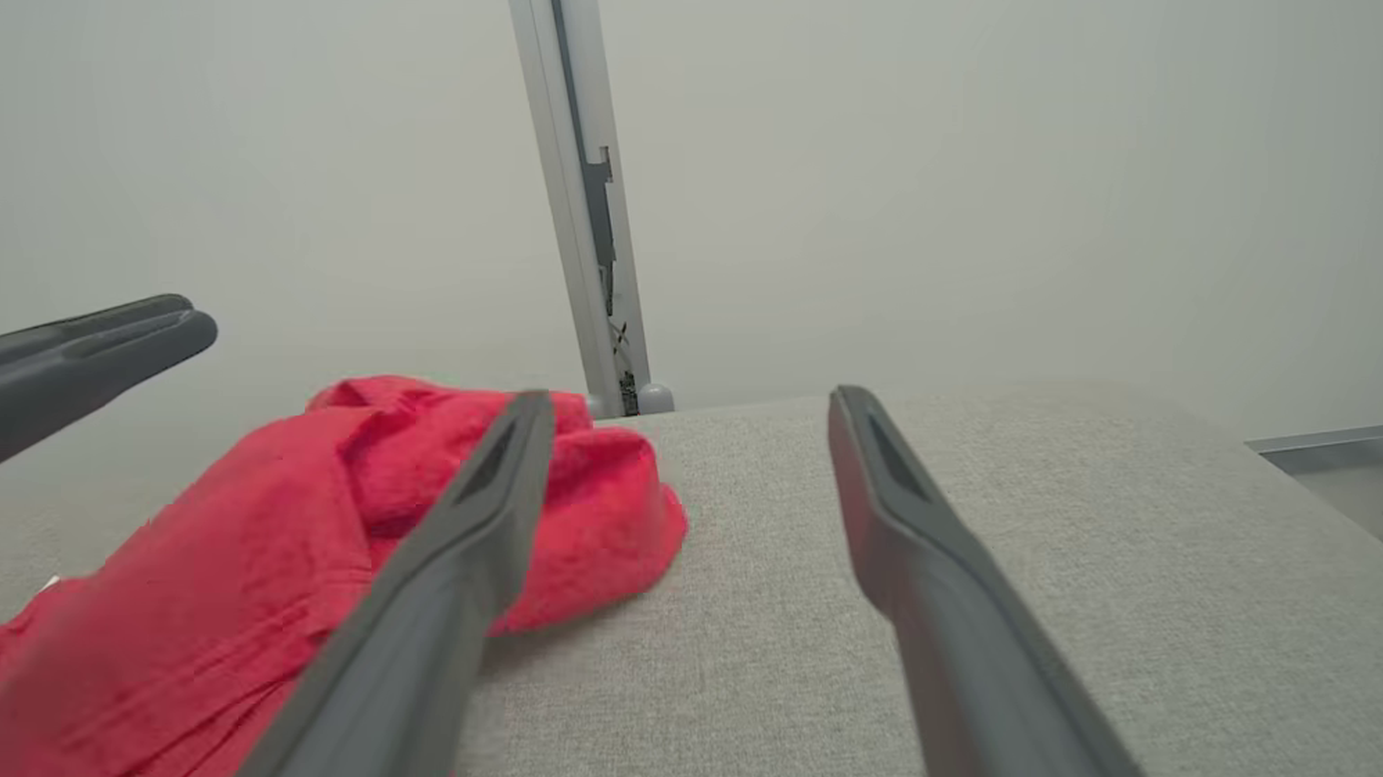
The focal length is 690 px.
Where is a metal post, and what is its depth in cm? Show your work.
Position in the image: (555, 100)
Opposite edges: (530, 110), (612, 96)
Apparent size = sqrt((612 - 530)^2 + (110 - 96)^2) = 83 px
Actual size: about 7.8 cm
Depth = focal length * actual size / apparent size = 690 * 7.8 / 83 = 64.8 cm
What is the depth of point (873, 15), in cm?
62.9
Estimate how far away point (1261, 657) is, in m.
0.23
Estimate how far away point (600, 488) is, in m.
0.28
